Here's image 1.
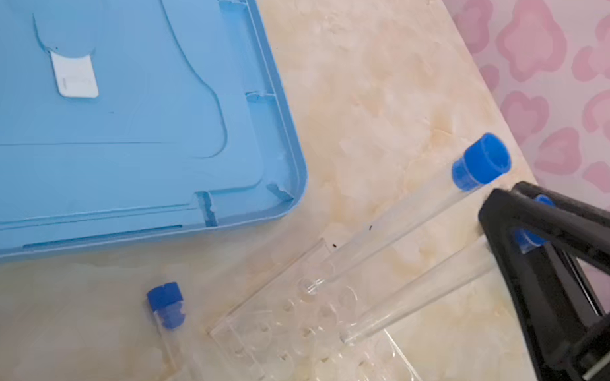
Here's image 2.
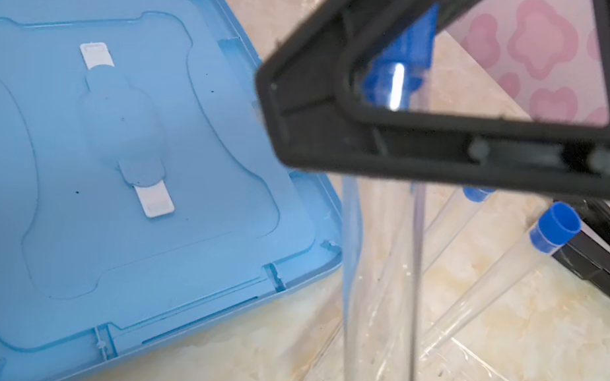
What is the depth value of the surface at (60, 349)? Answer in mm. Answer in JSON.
{"value_mm": 265}
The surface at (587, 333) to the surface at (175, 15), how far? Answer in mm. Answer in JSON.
{"value_mm": 456}
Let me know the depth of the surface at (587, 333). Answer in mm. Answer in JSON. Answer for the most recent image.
{"value_mm": 338}
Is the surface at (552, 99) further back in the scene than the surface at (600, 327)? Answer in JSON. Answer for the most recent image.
{"value": true}
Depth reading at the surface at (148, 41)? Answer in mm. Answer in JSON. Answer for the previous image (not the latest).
{"value_mm": 310}
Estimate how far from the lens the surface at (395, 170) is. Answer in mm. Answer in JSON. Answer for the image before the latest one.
{"value_mm": 374}
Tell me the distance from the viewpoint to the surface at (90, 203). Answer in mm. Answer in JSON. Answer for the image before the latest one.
{"value_mm": 251}
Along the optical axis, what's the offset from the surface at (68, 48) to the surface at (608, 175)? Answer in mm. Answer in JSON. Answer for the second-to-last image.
{"value_mm": 180}
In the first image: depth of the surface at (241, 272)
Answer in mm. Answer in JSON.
{"value_mm": 276}
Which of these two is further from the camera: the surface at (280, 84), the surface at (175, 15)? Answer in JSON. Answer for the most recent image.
{"value": "surface at (175, 15)"}
